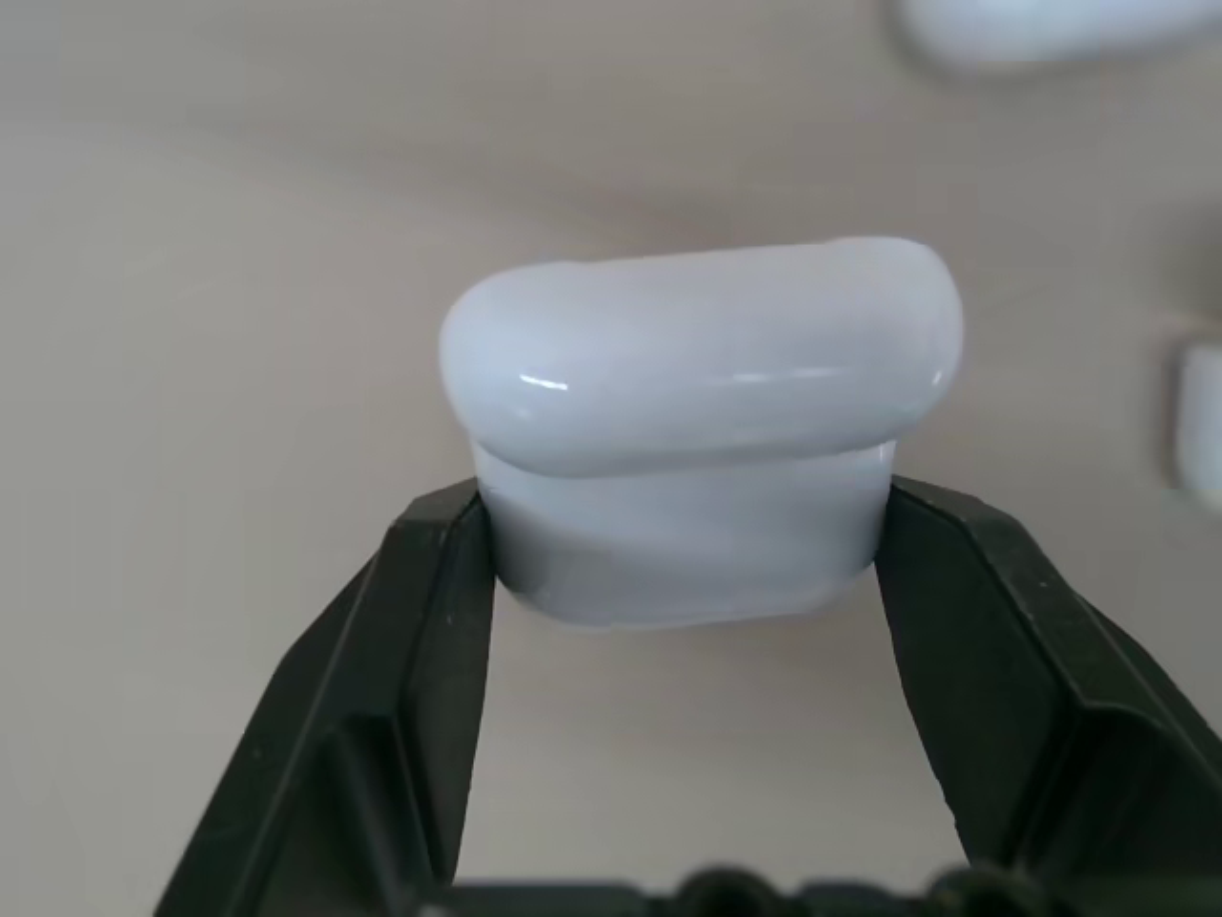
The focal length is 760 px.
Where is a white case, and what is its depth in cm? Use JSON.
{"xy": [695, 430], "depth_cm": 7.2}
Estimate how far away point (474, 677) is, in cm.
8.2
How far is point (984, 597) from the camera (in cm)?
6.9
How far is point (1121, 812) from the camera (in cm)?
6.1
